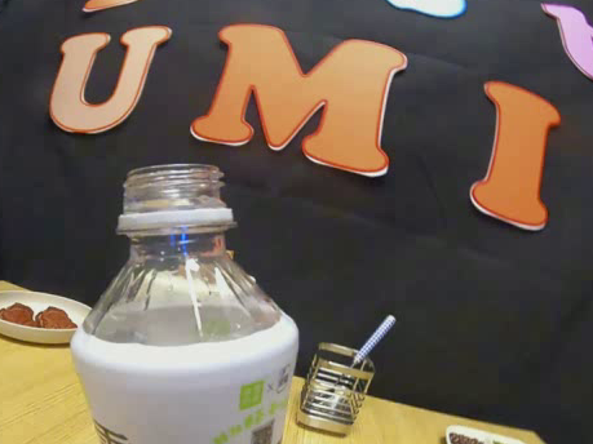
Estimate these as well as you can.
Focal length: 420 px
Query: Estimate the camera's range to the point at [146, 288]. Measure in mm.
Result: 88 millimetres
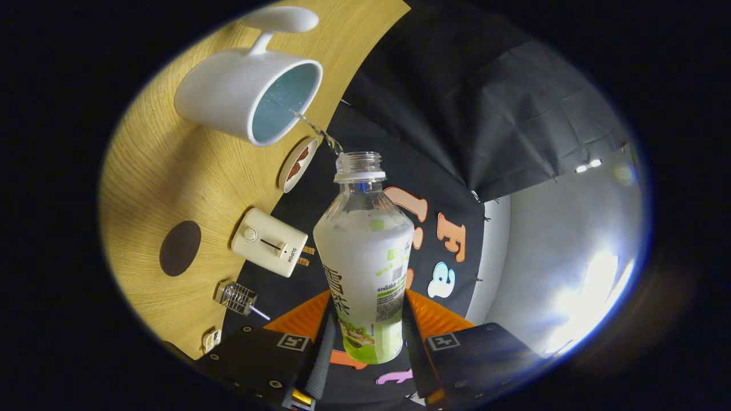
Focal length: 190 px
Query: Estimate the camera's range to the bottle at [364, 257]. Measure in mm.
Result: 86 millimetres
